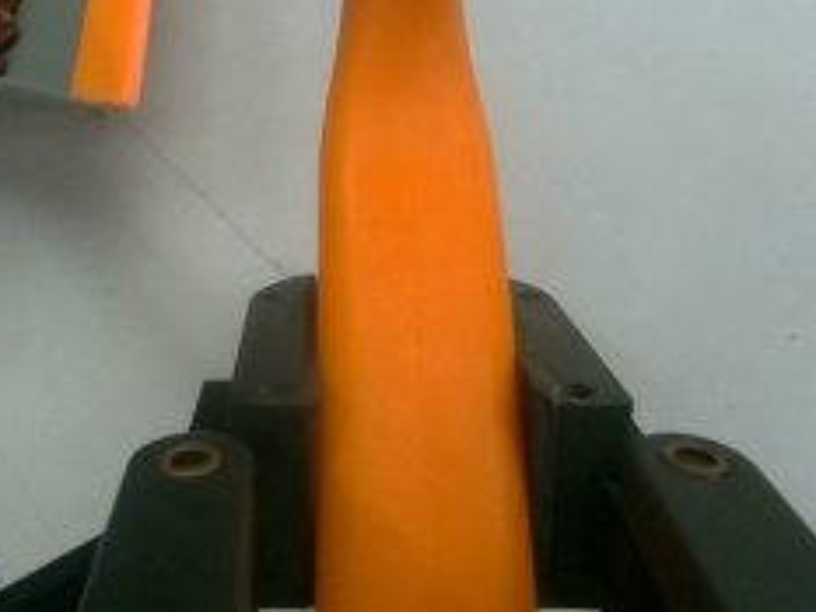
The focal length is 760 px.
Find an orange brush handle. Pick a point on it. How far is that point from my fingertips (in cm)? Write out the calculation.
Where the fingertips would meet: at (388, 341), depth ≈ 11.2 cm
Orange brush handle: at (425, 589), depth ≈ 7.4 cm
Forward = object depth - fingertip depth = 7.4 - 11.2 = -3.8 cm
Right of the fingertips ≈ 0.1 cm
Down from the fingertips ≈ 2.2 cm
Total distance = √(forward² + right² + down²) = √((-3.8)² + 0.1² + 2.2²) = 4.4 cm
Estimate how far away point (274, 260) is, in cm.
23.0
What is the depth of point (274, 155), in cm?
25.2
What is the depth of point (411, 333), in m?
0.086
